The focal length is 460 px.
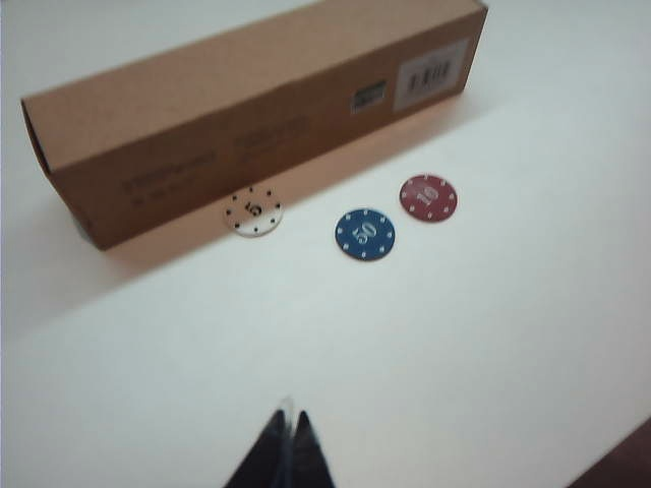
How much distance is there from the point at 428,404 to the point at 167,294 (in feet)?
0.518

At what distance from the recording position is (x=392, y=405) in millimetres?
239

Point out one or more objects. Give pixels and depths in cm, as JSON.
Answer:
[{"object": "brown cardboard box", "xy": [245, 97], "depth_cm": 26.1}]

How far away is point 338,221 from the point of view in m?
0.300

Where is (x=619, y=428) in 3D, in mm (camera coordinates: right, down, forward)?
(146, 94, 237)

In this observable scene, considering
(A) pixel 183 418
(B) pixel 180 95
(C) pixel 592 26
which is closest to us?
(A) pixel 183 418

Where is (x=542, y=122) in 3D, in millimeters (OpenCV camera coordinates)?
(159, -94, 355)

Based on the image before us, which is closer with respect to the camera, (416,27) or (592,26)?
(416,27)

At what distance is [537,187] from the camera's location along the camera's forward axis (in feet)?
1.051

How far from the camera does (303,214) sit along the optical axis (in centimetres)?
30.2

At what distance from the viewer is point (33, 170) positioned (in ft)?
1.025

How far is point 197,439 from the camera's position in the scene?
22.7 centimetres

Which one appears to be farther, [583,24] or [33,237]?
[583,24]

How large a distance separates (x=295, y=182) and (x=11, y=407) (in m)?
0.203

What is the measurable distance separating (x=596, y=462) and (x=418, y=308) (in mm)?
114

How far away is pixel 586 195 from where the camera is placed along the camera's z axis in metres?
0.318

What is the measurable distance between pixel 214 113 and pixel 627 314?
10.37 inches

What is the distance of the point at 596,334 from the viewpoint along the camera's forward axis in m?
0.264
